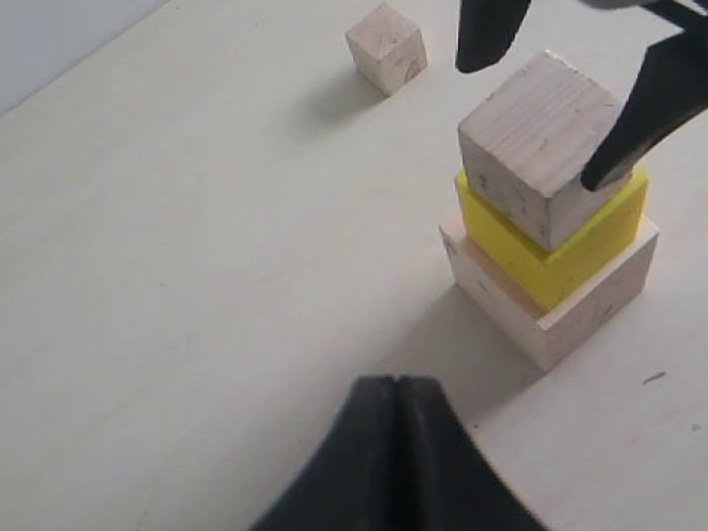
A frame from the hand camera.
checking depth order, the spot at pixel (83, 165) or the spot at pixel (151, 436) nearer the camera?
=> The spot at pixel (151, 436).
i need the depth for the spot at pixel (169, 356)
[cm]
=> Approx. 49.2cm.
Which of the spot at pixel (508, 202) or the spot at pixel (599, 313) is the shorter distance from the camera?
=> The spot at pixel (508, 202).
